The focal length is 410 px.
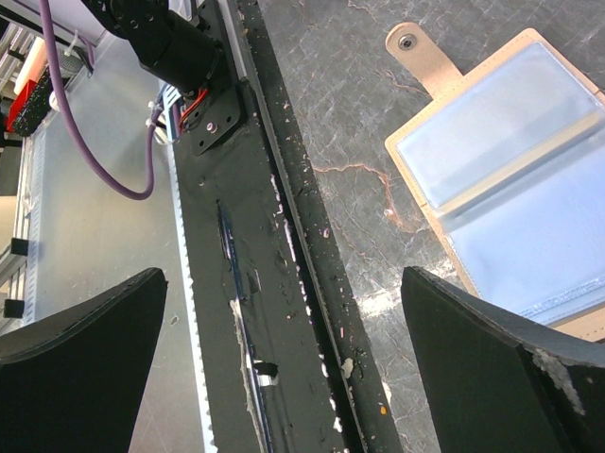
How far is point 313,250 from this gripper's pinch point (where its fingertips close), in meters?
0.158

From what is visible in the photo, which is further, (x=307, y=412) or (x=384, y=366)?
(x=307, y=412)

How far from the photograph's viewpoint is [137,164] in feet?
1.610

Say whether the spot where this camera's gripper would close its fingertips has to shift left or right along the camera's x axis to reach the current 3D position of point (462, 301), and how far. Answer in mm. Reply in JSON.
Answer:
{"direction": "right", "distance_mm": 48}

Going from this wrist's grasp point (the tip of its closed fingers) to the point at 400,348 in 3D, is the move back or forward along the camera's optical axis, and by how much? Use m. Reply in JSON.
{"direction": "forward", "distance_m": 0.091}

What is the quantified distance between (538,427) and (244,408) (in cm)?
26.0

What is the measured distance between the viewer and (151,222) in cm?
43.8

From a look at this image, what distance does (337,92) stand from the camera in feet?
1.048

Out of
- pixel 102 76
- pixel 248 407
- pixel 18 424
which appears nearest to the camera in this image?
pixel 18 424

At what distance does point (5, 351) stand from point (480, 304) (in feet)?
0.344

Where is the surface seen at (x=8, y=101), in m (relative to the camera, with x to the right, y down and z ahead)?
(-0.916, -0.391, 1.229)

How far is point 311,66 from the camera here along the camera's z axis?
34.5 cm

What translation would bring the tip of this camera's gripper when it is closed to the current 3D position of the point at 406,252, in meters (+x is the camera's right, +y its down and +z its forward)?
(0.071, -0.002, 0.103)

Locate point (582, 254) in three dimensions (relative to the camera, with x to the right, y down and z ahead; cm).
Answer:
(12.8, 1.3, 19.0)

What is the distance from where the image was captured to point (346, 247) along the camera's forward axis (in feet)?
0.918

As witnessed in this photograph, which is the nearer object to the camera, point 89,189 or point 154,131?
point 154,131

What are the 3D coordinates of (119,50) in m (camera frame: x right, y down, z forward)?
(-0.280, -0.270, 0.611)

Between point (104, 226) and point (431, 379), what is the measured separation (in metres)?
0.481

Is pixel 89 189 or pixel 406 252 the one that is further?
pixel 89 189

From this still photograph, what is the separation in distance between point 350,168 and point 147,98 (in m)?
0.342

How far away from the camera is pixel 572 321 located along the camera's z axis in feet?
0.623

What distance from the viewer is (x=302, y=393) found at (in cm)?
27.2

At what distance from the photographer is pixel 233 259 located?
34.2cm

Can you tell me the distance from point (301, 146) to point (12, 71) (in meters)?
1.131

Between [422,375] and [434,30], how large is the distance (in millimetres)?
239

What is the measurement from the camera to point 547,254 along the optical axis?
0.199m

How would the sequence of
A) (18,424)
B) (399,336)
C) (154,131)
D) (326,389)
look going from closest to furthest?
(18,424) < (399,336) < (326,389) < (154,131)
